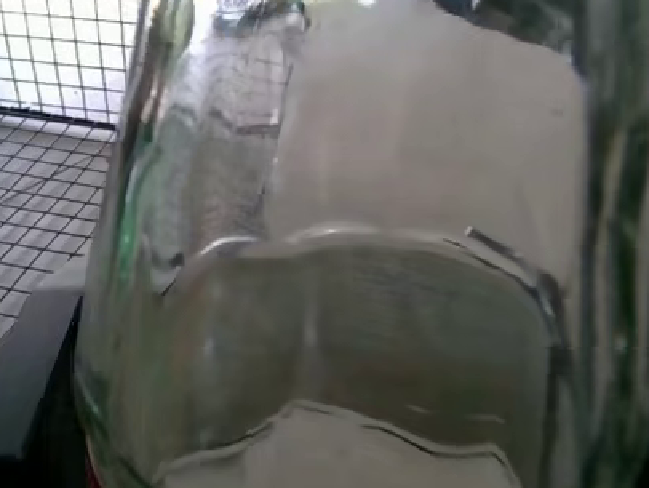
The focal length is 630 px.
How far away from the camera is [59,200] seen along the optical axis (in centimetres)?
26.0

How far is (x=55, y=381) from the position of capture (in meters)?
0.064

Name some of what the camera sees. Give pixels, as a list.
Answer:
- bottle (379, 237)

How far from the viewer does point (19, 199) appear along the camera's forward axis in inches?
10.14

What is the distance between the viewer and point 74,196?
0.868 feet
